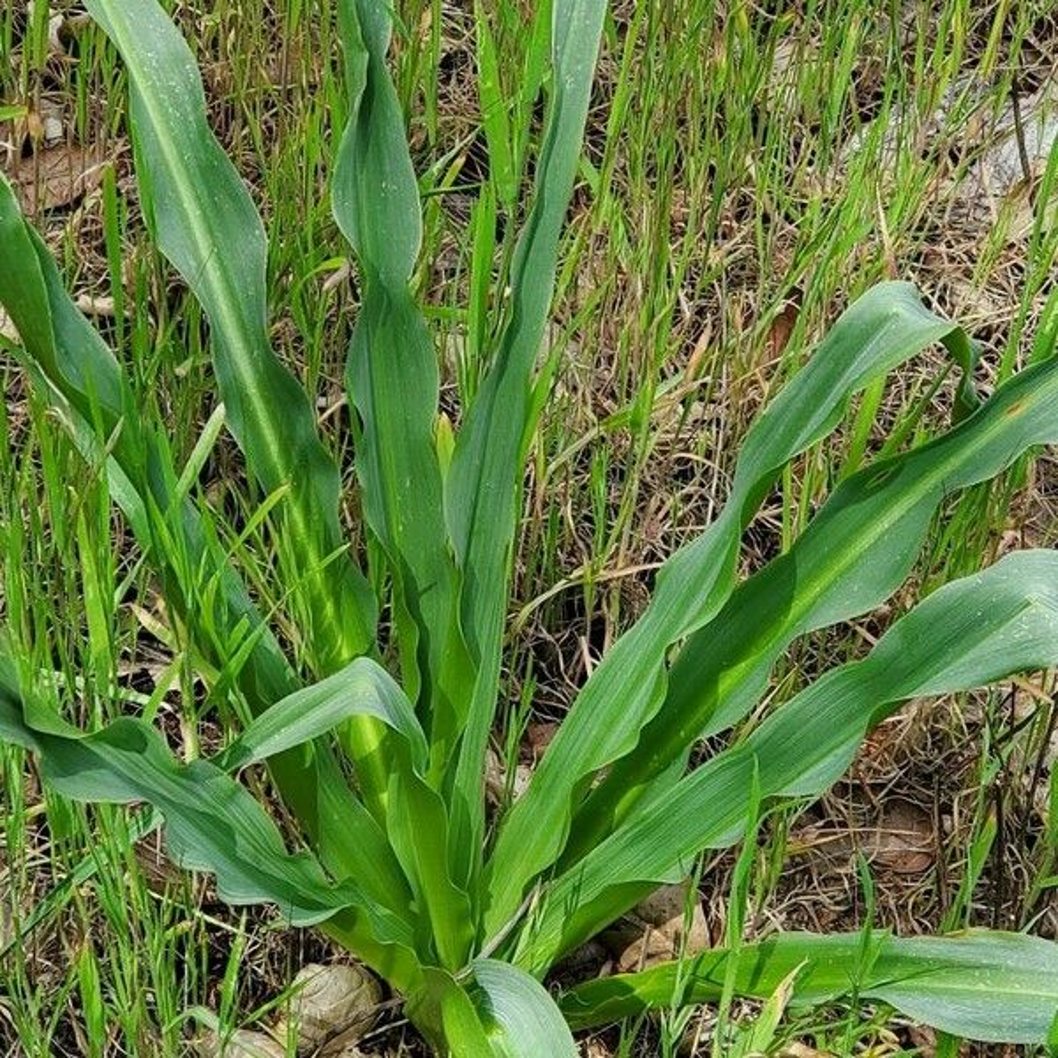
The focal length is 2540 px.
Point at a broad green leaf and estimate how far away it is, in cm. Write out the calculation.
Position in the image: (704, 579)
Edges: (487, 928), (905, 288)
Apparent size = √((905 - 487)² + (928 - 288)²) = 764 px
Real size ≈ 30.0 cm
Distance = focal length · real size / apparent size = 2540 · 30.0 / 764 = 99.7 cm
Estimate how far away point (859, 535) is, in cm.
99.9
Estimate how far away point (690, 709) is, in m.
1.017
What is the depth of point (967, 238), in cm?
134.6
